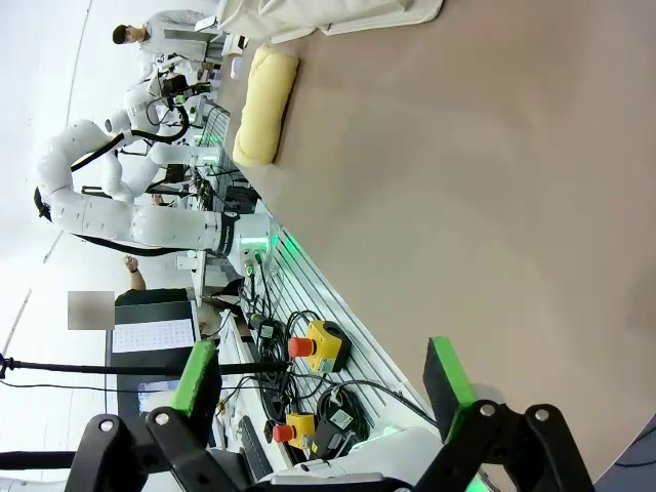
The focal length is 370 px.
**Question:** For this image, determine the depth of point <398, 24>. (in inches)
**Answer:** 13.4in

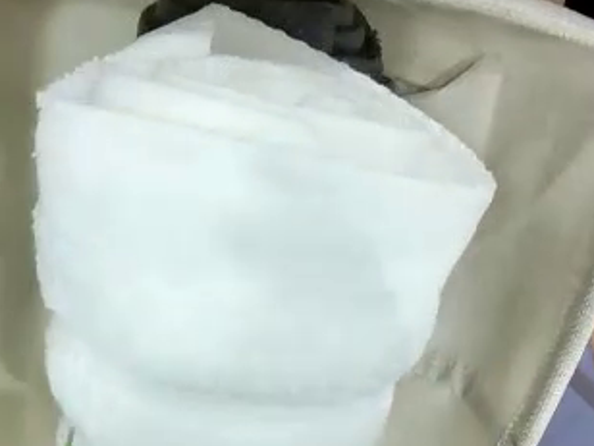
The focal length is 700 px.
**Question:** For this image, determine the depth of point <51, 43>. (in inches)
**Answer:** 8.4in

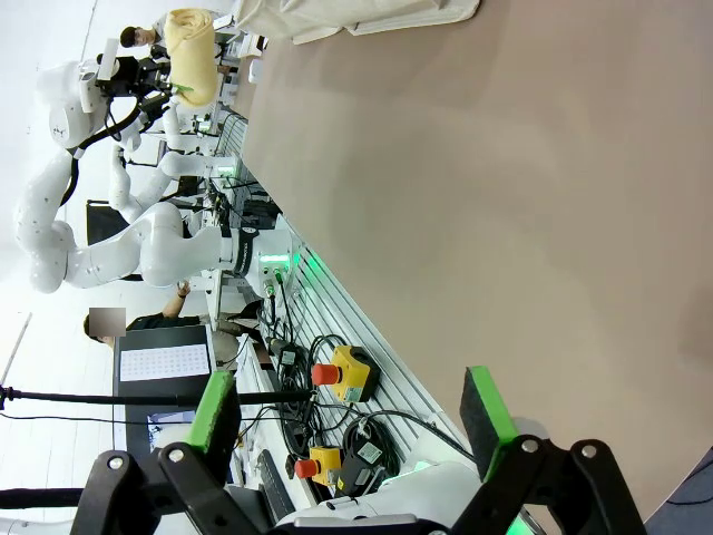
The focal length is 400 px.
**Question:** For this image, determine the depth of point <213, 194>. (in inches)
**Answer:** 86.9in

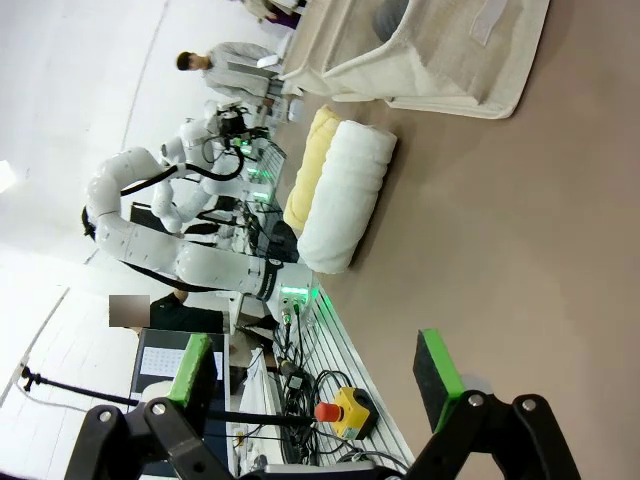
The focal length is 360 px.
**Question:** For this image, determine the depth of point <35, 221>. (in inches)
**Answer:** 154.9in

